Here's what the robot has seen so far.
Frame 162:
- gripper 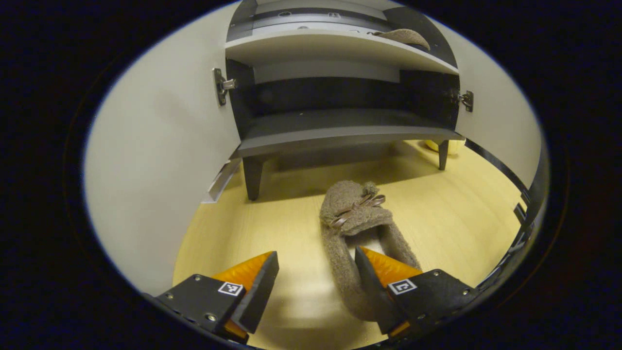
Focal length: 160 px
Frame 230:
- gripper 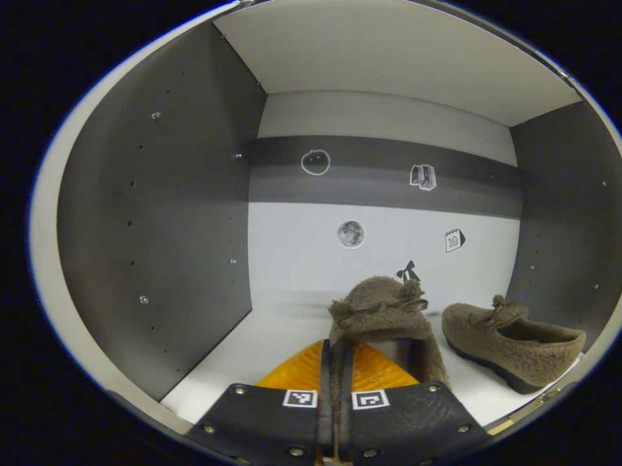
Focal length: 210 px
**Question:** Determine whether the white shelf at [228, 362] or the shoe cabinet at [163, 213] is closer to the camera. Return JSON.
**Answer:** {"estimate": "shoe cabinet"}

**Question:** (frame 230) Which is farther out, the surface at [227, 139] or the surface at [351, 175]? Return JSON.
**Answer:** {"estimate": "surface at [351, 175]"}

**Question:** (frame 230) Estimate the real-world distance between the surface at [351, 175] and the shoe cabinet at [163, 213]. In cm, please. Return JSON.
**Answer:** {"estimate_cm": 27.4}

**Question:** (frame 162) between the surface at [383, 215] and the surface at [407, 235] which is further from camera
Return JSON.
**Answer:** {"estimate": "surface at [407, 235]"}

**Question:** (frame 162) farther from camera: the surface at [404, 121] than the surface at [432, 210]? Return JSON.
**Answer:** {"estimate": true}

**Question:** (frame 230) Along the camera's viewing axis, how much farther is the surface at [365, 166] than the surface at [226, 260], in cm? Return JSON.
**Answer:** {"estimate_cm": 4.4}

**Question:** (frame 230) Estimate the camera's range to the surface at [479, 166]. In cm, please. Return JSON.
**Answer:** {"estimate_cm": 27.8}

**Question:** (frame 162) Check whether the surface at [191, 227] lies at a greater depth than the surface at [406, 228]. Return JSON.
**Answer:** {"estimate": true}

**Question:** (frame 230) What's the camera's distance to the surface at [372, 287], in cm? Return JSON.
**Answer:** {"estimate_cm": 14.1}

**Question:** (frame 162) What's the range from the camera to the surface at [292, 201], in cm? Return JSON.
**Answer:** {"estimate_cm": 27.7}

